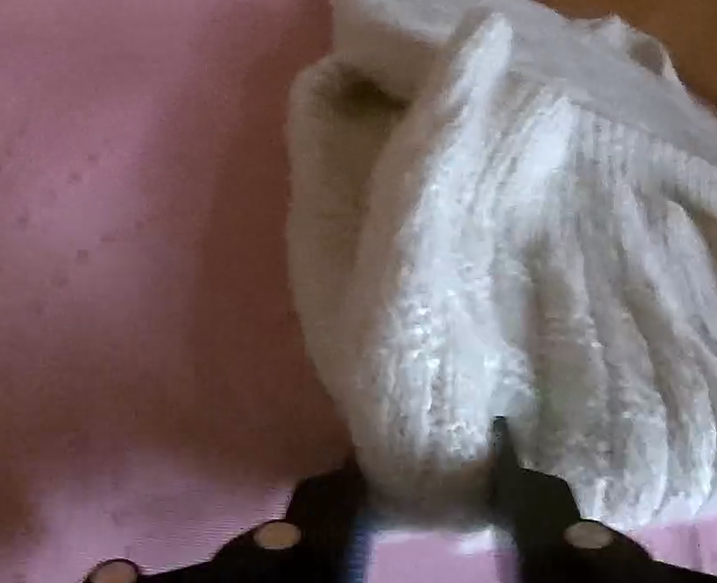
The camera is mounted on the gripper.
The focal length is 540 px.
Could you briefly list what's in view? White knitted fabric, pink surface, black gripper, brown area
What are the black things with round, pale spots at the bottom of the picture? They look like the jaws of a gripper.
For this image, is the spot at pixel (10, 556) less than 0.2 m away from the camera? yes
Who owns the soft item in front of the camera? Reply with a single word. Unknown
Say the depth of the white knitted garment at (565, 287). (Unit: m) 0.152
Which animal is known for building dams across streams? Beavers are known for building dams across streams.
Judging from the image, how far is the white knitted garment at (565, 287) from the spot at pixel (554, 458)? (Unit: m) 0.054
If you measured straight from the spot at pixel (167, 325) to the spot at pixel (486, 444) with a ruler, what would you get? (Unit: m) 0.082
